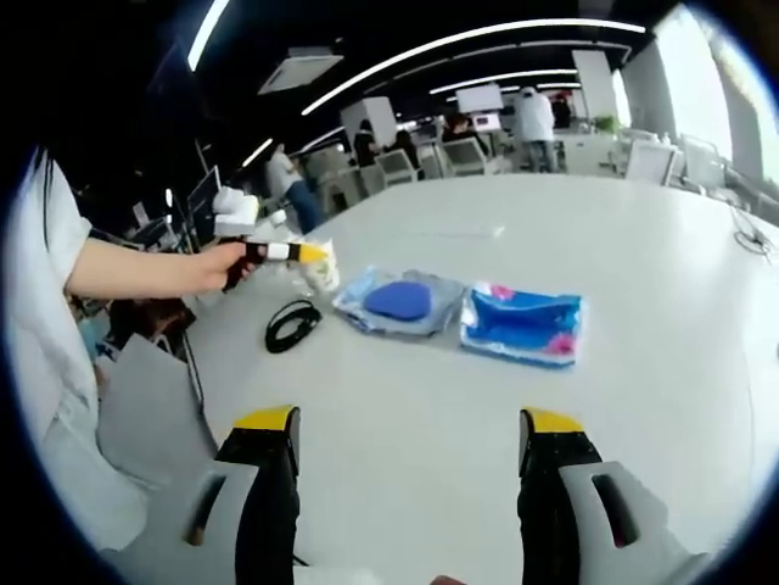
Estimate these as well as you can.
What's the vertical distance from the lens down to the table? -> About 21.6 centimetres.
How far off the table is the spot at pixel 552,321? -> About 1.5 centimetres.
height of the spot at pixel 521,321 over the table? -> About 1.7 centimetres.
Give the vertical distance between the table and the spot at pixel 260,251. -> About 15.0 centimetres.
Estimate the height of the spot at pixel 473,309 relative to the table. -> About 2.8 centimetres.
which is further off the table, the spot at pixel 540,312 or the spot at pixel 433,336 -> The spot at pixel 540,312.
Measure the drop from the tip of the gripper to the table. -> About 10.0 centimetres.
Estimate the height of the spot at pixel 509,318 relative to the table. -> About 2.0 centimetres.
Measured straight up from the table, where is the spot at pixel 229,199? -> About 23.9 centimetres.
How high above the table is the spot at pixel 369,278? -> About 1.8 centimetres.
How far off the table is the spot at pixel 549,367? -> About 0.0 centimetres.
